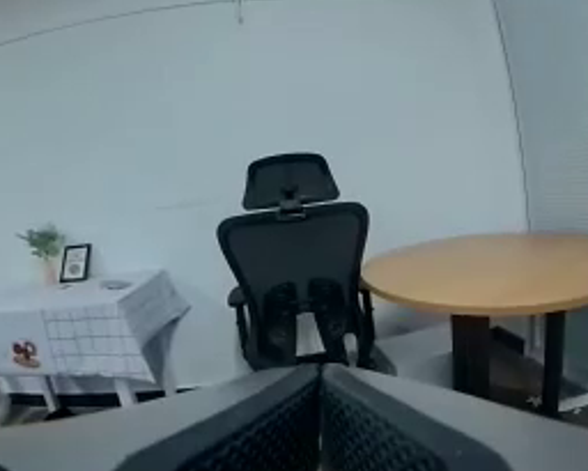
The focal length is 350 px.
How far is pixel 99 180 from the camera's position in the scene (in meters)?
1.646

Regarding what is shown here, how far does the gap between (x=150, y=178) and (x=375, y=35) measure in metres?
1.371

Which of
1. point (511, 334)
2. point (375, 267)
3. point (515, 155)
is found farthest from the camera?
point (511, 334)

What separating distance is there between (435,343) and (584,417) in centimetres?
74.0

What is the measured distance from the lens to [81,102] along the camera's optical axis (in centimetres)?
159.6

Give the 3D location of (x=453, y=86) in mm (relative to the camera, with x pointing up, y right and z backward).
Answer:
(804, 859, -1673)

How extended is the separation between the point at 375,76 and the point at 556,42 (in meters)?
0.876

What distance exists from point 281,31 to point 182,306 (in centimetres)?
148.7

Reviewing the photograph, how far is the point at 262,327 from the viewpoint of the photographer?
1284 mm

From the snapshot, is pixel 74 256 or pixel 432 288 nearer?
pixel 432 288

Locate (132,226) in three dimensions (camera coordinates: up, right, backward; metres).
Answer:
(0.038, -0.809, -1.681)

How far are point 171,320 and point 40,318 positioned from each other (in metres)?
0.644

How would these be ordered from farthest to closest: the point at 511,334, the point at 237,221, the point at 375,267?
the point at 511,334, the point at 375,267, the point at 237,221

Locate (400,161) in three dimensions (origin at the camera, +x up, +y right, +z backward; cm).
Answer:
(37.2, 54.2, -169.8)

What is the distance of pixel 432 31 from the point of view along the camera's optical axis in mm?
1638

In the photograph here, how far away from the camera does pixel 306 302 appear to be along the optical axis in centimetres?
119.6

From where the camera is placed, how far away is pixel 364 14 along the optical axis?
5.320ft

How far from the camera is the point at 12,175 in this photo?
1.610m

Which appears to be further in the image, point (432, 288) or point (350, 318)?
point (350, 318)

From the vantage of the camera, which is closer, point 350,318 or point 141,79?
point 350,318

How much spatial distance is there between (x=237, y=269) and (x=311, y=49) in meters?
1.178

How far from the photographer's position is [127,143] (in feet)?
5.366

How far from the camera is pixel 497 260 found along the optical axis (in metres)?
1.091
